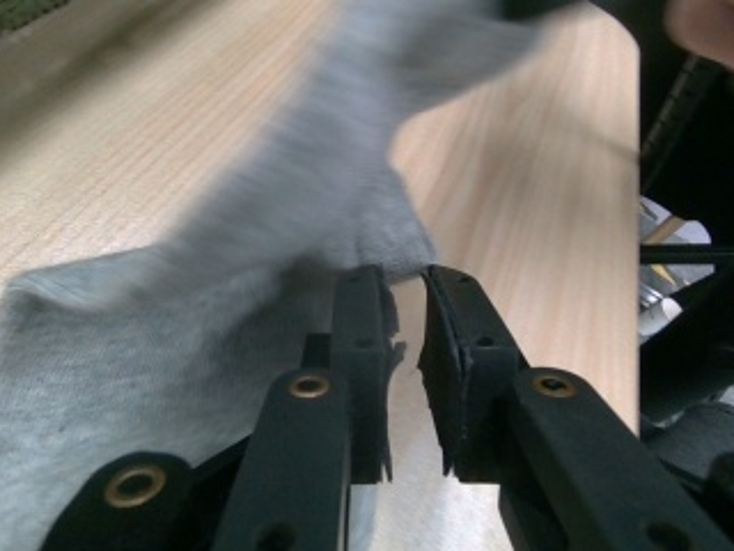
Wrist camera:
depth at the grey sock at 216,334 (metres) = 0.093
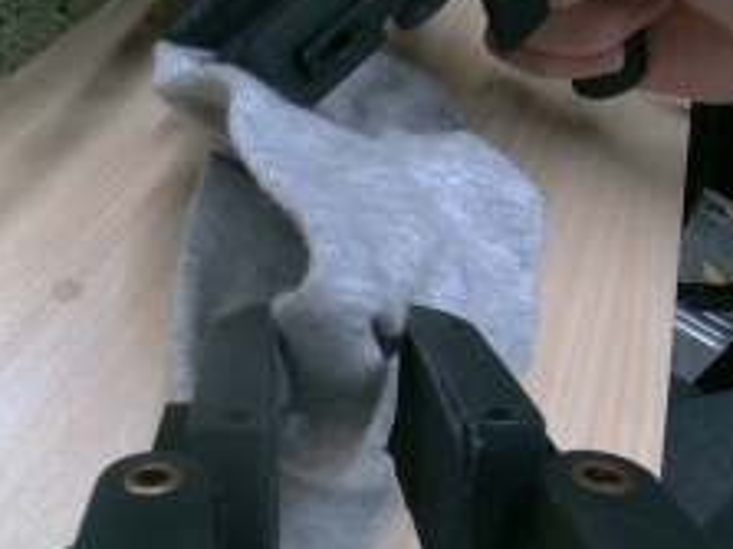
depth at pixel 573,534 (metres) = 0.063
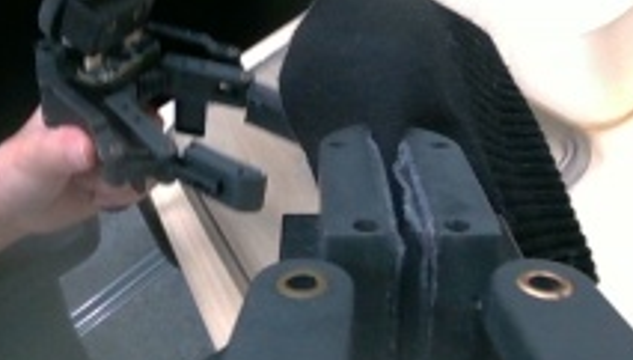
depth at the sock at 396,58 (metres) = 0.138
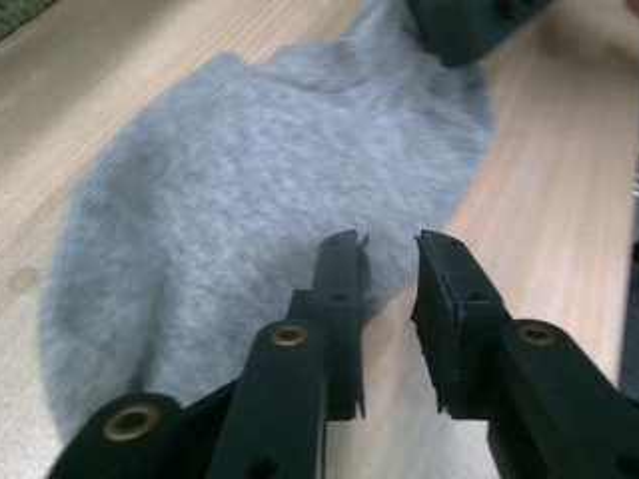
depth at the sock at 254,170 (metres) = 0.122
